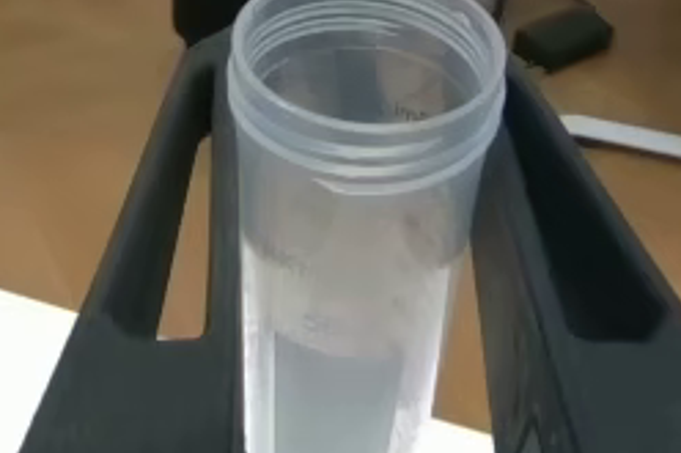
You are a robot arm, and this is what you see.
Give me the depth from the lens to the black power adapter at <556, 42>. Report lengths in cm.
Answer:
183.0 cm
